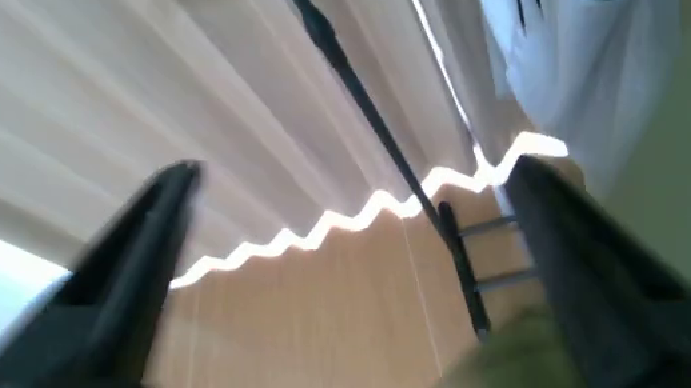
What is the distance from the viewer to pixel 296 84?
101.1 centimetres

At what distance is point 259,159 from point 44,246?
0.848 meters

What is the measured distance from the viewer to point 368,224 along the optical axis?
142.9cm

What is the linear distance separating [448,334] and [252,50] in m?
0.837

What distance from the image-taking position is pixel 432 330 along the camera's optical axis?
1.157 m

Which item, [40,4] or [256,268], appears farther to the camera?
[256,268]

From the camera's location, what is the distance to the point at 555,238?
4.27 inches

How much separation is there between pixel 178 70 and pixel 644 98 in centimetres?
85.3

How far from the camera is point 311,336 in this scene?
1.312m

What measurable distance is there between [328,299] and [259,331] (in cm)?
26.4

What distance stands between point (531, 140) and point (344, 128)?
0.538 metres

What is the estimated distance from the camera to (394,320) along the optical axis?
4.011 feet

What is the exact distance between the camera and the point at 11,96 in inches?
37.18

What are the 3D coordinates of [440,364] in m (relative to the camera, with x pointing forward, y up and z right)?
(1.109, -0.427, 0.233)

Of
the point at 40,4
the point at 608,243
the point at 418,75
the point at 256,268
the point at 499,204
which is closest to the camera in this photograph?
the point at 608,243

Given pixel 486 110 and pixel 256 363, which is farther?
pixel 256 363

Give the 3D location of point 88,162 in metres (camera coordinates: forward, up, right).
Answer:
(1.132, 0.087, -0.698)

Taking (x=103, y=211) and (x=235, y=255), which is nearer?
(x=103, y=211)

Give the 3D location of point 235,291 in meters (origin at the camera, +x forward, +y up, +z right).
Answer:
(1.537, -0.348, -0.400)

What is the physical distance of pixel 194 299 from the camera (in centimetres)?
160.8

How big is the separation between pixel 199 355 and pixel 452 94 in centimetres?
117.0

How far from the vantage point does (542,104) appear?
65.7 centimetres

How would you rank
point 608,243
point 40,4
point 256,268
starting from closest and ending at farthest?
point 608,243 < point 40,4 < point 256,268
